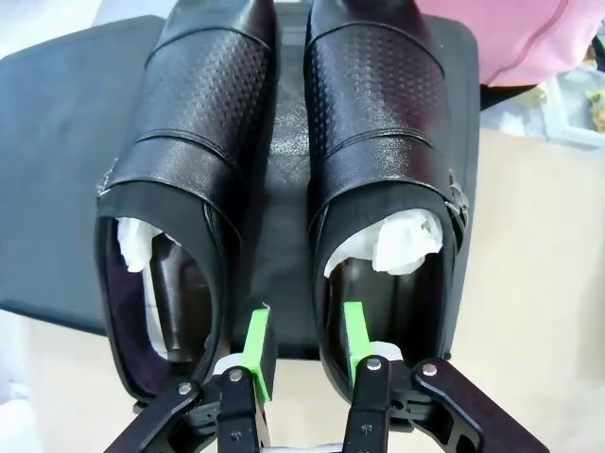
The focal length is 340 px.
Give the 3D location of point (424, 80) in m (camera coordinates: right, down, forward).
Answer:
(0.062, -0.078, 0.157)

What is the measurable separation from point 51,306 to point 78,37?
235 millimetres

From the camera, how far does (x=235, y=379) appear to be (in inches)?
3.86

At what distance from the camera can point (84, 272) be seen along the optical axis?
0.241m

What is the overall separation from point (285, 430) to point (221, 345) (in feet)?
0.625

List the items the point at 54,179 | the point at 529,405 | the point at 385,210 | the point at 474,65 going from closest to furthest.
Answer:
the point at 385,210, the point at 474,65, the point at 54,179, the point at 529,405

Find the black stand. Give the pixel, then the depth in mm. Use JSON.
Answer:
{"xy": [58, 141], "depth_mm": 219}

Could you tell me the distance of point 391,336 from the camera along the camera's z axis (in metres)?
0.194

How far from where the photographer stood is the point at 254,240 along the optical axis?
229mm

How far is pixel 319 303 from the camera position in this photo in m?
0.149

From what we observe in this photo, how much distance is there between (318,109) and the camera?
0.168 meters

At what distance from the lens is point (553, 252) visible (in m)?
0.302

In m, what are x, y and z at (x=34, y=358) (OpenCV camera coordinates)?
(-0.331, 0.155, 0.306)

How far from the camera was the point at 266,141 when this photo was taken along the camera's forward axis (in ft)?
0.656

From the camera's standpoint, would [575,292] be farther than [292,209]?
Yes

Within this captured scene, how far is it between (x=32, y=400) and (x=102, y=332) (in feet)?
0.758

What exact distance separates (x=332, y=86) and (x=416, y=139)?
0.171ft

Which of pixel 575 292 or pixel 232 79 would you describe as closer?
pixel 232 79
